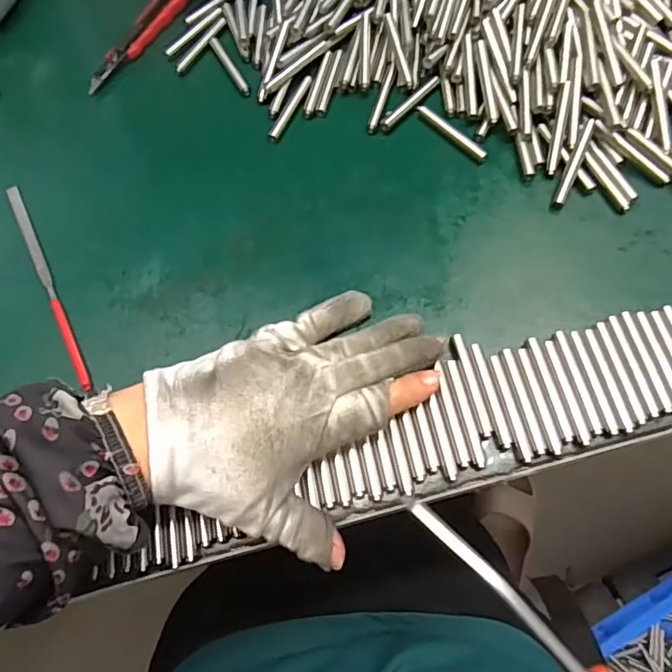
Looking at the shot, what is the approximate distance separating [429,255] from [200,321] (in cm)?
14.4

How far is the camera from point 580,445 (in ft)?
0.929

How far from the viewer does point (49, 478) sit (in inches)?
8.23

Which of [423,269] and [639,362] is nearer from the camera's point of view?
[639,362]

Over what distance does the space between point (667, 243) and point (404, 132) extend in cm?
18.0

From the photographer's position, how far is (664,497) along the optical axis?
0.967m

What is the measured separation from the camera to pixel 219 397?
260 mm

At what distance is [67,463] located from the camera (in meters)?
0.215

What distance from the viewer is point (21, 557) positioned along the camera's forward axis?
208 millimetres

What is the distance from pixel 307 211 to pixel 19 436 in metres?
0.210

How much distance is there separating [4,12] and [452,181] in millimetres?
378

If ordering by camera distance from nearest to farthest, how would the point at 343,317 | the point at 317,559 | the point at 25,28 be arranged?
the point at 317,559 < the point at 343,317 < the point at 25,28

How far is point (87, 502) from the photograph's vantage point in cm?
21.0

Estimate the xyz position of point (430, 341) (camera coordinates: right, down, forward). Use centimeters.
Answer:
(5.1, 0.3, 29.4)

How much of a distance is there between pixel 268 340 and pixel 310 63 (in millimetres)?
223

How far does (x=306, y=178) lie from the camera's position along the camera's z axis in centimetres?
36.2

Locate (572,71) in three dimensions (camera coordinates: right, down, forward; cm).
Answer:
(15.3, -17.1, 35.4)

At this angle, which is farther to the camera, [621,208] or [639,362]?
[621,208]

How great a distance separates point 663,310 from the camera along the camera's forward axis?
12.13 inches

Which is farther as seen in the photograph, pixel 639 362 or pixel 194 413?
pixel 639 362

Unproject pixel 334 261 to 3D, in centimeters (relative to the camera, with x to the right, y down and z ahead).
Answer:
(-0.1, -4.6, 33.7)

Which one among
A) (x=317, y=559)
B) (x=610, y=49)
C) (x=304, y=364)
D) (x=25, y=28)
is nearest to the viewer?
(x=317, y=559)
